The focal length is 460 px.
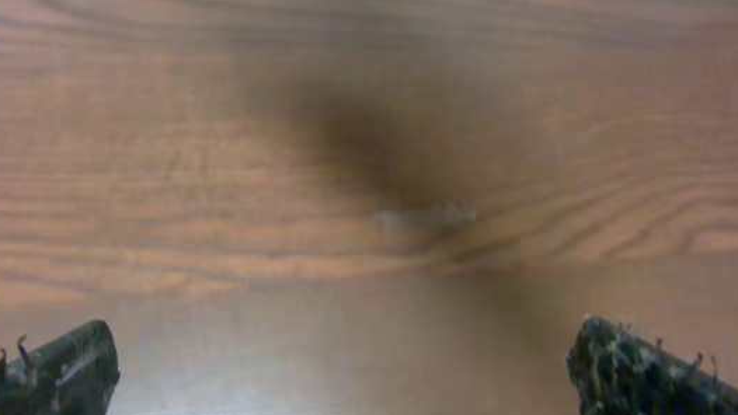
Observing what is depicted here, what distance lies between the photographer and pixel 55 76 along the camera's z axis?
32.9cm

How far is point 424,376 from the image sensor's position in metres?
0.332

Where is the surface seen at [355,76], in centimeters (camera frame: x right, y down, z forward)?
(-1.2, -10.9, 37.6)

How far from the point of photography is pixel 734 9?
0.470 meters

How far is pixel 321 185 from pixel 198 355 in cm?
15.0

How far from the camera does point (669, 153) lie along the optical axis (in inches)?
16.39

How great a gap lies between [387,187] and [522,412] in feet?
0.632

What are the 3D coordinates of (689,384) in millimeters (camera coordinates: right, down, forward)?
(46, 26, 69)

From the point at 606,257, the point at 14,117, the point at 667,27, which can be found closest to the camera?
the point at 14,117

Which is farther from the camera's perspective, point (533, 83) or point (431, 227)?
point (533, 83)

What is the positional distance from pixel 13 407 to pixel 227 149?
0.294 meters

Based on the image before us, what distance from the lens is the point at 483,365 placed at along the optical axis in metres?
0.342

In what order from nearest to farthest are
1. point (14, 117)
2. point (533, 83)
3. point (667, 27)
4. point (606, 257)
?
point (14, 117)
point (606, 257)
point (533, 83)
point (667, 27)

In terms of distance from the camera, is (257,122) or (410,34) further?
(410,34)

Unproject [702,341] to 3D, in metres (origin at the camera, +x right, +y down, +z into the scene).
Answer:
(0.264, 0.106, 0.380)

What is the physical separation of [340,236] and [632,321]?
24.0 cm

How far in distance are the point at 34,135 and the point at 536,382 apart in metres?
0.414

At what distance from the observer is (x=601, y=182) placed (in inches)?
15.60

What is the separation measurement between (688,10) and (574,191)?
0.237 m

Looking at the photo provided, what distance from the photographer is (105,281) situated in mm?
305

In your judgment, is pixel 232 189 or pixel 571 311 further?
pixel 571 311

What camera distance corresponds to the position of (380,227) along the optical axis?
35.1 centimetres

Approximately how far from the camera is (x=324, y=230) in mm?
342
